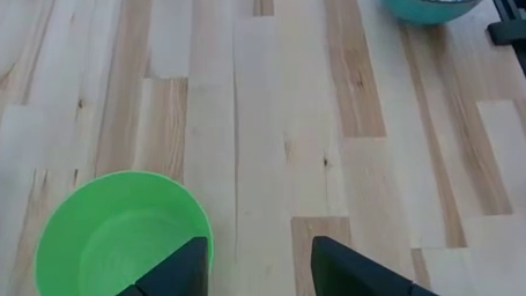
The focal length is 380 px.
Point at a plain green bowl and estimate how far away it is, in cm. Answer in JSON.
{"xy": [131, 215], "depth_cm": 30.1}
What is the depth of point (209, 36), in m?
0.385
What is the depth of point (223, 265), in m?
0.286
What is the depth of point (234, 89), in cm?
35.6
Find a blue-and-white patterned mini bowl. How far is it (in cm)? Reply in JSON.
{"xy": [427, 1], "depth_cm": 32.2}
